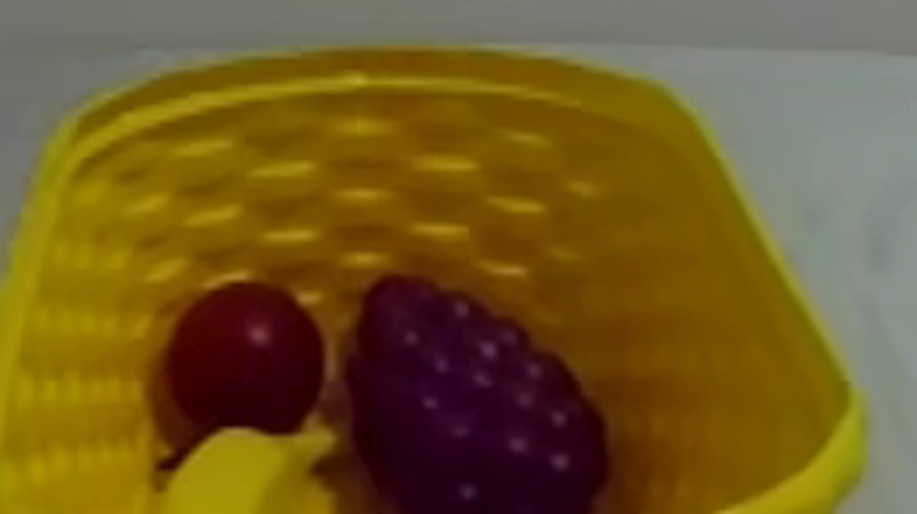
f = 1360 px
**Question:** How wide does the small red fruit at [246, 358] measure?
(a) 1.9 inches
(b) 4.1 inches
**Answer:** a

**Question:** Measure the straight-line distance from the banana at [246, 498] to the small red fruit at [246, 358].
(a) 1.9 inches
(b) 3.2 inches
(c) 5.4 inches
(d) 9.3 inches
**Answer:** a

